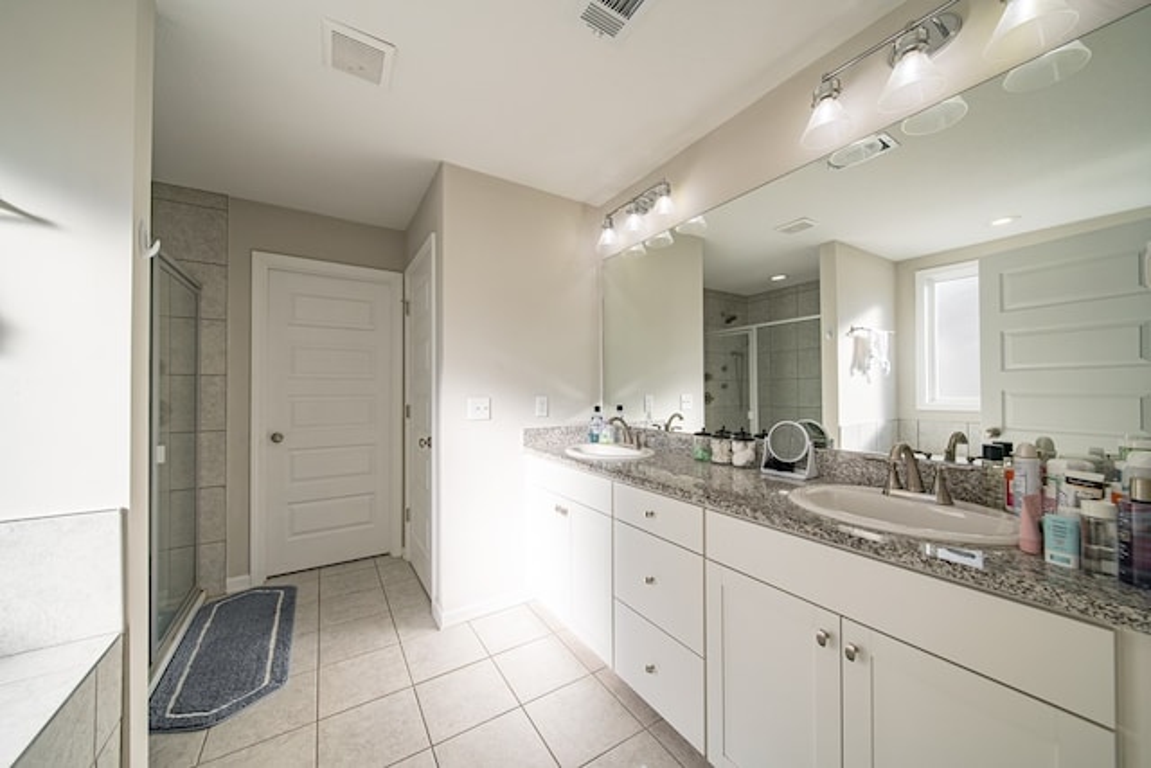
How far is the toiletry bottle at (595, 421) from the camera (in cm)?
245.4
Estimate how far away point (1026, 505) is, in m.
0.870
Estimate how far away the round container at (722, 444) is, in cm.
181.8
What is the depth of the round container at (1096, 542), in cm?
72.3
